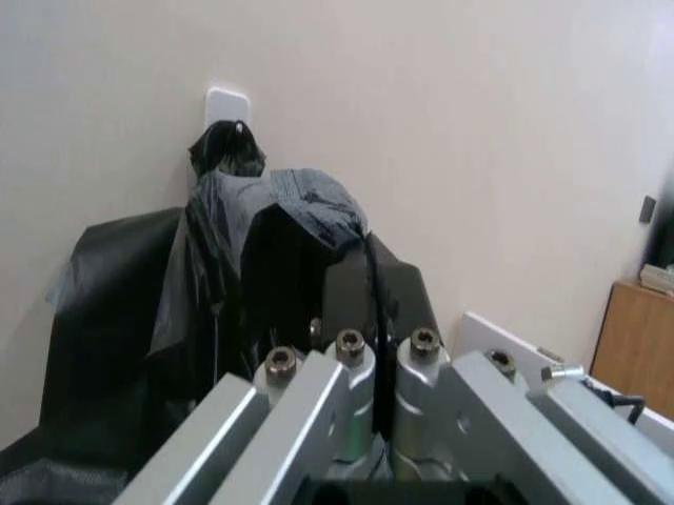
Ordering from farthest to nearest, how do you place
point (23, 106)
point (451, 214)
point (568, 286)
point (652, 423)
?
point (568, 286) > point (451, 214) > point (652, 423) > point (23, 106)

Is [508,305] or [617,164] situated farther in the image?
[617,164]

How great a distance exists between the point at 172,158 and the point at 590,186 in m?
1.231

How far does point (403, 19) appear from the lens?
1.699 ft

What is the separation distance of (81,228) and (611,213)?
5.166 feet

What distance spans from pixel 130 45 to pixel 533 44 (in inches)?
31.08

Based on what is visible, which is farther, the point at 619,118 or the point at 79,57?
the point at 619,118

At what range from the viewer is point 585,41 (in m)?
0.896

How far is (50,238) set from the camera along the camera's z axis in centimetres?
31.6

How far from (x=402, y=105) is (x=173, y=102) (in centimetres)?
34.6

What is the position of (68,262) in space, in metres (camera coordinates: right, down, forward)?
(-0.235, 0.005, 0.299)

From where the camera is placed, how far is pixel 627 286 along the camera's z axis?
1.339m

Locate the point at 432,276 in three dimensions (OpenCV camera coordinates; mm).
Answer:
(193, 32, 677)

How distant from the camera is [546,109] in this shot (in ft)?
2.736

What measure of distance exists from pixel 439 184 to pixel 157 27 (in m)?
0.490

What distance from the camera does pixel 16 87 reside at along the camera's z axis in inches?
11.17

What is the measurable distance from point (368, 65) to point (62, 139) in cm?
37.3

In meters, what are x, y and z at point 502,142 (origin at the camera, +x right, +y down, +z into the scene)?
(0.369, -0.184, 0.747)

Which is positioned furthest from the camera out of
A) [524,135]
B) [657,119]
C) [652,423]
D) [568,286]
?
[657,119]

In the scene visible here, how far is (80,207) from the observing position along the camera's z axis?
0.325 metres

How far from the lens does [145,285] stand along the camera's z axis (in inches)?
12.94

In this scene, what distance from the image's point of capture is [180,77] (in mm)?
356

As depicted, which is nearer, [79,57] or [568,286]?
[79,57]
